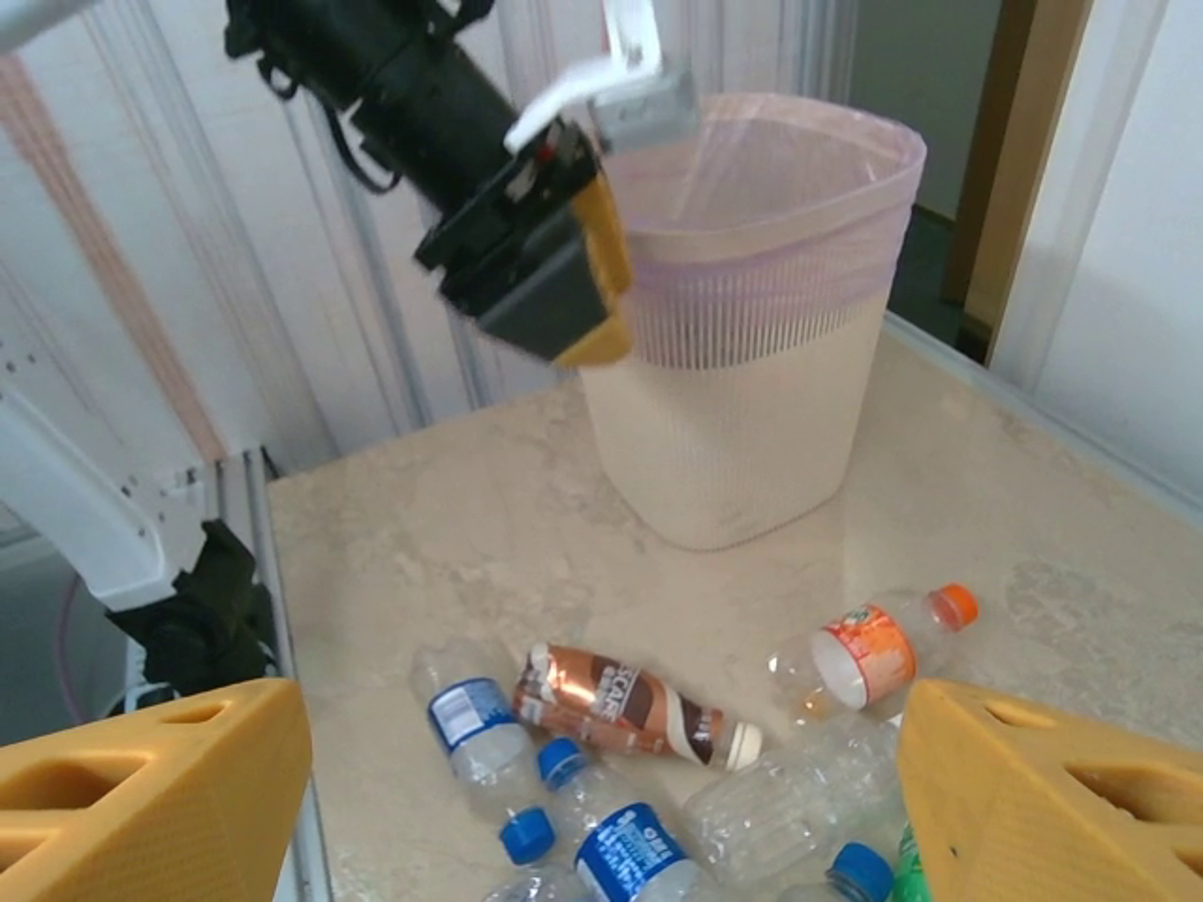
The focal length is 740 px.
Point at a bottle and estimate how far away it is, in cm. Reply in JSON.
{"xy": [628, 859], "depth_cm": 40.2}
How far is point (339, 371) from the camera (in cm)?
81.6
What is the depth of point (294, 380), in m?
0.800
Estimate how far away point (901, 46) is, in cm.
253.6
